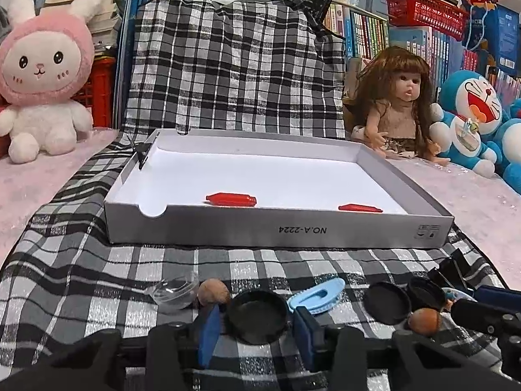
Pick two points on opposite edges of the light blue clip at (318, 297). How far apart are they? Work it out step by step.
Real size ≈ 1.7 cm
Edges: (313, 286), (324, 312)
Apparent size = √((324 − 313)² + (312 − 286)²) = 28 px
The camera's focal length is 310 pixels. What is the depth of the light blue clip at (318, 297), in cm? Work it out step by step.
Depth = focal length × real size / apparent size = 310 × 1.7 / 28 = 18.8 cm
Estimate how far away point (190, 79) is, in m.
0.470
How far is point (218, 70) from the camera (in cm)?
47.0
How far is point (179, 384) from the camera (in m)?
0.067
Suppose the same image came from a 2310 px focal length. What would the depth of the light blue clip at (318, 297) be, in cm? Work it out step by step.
Depth = focal length × real size / apparent size = 2310 × 1.7 / 28 = 140.2 cm
